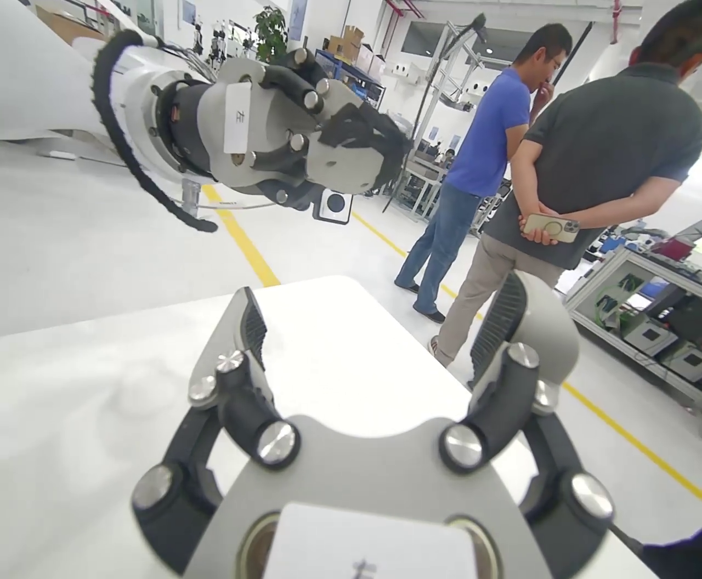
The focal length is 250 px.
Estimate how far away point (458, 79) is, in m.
4.16
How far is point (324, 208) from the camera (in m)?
0.24
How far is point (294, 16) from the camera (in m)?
4.13
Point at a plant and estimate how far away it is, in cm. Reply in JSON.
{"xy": [271, 29], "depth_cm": 417.5}
